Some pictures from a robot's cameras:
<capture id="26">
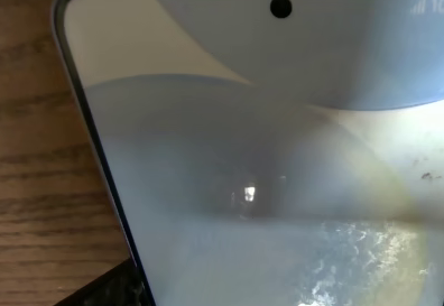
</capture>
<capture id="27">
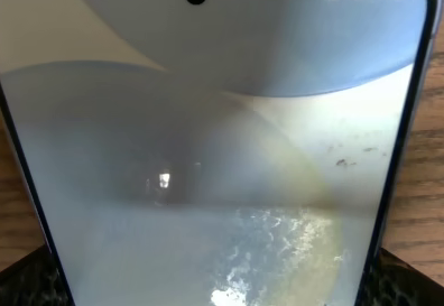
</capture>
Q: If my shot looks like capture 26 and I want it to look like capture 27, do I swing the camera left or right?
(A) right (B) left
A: (A) right
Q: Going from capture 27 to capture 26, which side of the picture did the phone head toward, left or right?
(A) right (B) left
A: (A) right
